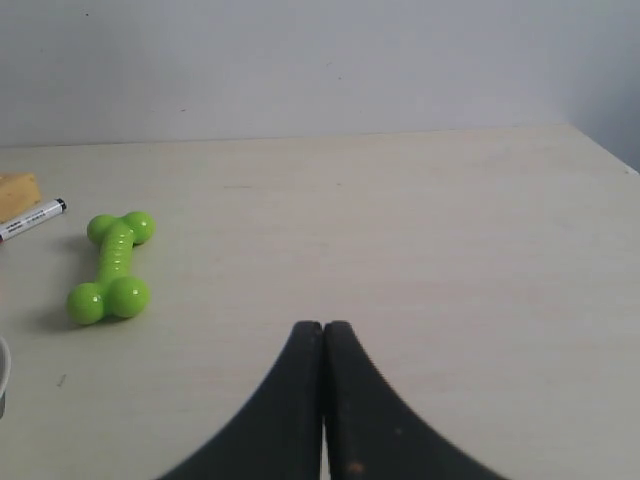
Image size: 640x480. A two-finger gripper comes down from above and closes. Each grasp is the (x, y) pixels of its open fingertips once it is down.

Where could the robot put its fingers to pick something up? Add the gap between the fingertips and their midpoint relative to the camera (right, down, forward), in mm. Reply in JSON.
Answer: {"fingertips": [[89, 275], [146, 267]], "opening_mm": 45, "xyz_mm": [-169, 43, 419]}

